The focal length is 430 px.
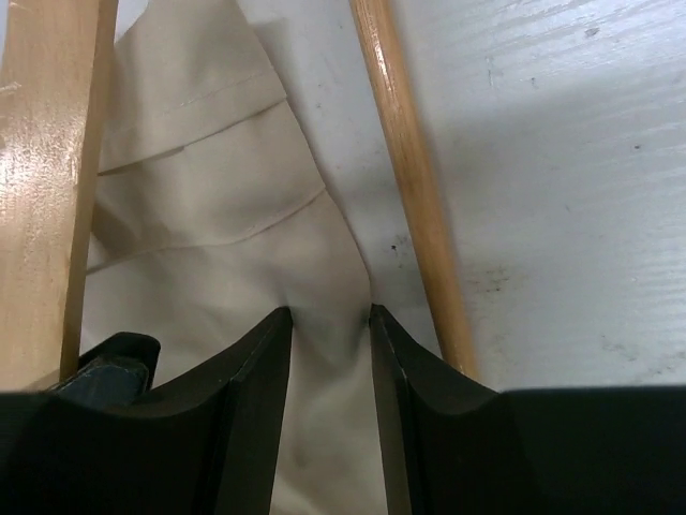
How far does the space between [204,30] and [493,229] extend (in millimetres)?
106

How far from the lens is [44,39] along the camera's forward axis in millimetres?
114

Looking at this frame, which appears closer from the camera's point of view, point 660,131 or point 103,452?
point 103,452

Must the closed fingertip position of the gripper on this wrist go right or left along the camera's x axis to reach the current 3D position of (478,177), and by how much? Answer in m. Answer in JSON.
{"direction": "right", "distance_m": 0.043}

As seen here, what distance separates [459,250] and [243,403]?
0.079m

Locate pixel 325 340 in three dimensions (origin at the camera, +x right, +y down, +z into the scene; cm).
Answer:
(-0.7, 2.8, 15.1)

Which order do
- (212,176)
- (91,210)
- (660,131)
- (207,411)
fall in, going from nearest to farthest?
(207,411) < (660,131) < (91,210) < (212,176)

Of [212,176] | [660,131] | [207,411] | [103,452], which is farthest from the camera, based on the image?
[212,176]

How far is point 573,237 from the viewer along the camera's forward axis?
0.115 meters

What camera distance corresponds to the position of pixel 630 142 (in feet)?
0.334

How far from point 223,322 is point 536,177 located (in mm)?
118

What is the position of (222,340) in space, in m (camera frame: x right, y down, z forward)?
(-0.048, 0.031, 0.165)

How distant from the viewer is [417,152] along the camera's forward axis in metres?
0.122

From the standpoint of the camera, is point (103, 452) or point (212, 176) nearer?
point (103, 452)

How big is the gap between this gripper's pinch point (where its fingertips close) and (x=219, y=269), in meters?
0.044

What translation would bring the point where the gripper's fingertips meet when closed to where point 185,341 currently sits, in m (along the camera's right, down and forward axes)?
(-0.059, 0.014, 0.022)

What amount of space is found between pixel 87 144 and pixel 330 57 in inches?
2.91

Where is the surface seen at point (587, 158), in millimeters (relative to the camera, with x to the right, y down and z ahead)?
(62, -26, 107)

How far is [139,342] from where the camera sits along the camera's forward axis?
124mm

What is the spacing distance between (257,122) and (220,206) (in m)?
0.030

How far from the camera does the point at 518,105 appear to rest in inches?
4.33

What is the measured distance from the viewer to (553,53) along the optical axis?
103 millimetres

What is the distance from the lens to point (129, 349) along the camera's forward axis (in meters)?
0.122

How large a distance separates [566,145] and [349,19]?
7.0 centimetres

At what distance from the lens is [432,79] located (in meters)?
0.117

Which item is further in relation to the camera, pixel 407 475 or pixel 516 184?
pixel 516 184

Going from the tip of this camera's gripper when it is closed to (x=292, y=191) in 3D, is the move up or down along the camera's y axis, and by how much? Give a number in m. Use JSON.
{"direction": "up", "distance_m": 0.042}
